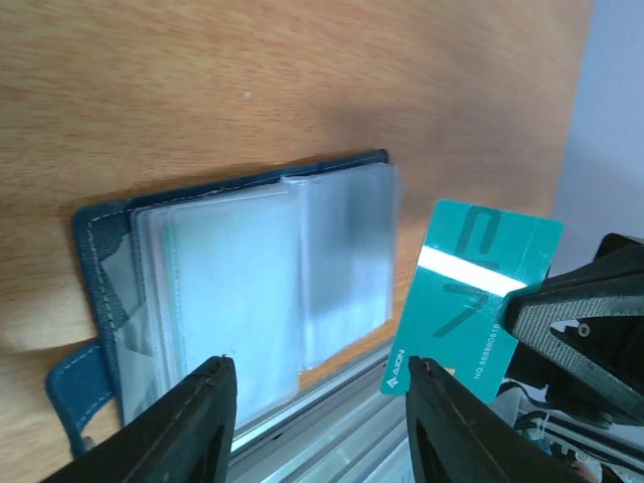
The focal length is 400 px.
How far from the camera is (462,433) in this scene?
64 mm

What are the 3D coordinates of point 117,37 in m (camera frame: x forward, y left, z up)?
(0.109, 0.056, 0.056)

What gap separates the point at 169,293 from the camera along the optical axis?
0.12 meters

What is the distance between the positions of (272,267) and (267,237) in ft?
0.04

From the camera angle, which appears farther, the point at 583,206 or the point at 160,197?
the point at 583,206

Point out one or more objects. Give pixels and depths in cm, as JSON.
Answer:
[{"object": "teal credit card", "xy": [473, 302], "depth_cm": 15.6}]

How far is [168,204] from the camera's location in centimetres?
12.1

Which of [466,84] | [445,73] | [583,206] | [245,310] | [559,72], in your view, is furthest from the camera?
[583,206]

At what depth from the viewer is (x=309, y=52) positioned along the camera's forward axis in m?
0.16

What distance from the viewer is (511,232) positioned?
5.91 inches

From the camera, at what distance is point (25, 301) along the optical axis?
0.342 feet

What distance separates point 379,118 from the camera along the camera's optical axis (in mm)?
212

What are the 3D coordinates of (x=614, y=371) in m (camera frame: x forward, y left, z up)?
(0.159, -0.120, -0.054)

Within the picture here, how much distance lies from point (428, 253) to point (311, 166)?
0.06m

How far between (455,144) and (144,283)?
247 millimetres

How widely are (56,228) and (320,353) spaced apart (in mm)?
129

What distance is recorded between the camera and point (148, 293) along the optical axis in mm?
120

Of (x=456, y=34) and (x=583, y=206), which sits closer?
(x=456, y=34)
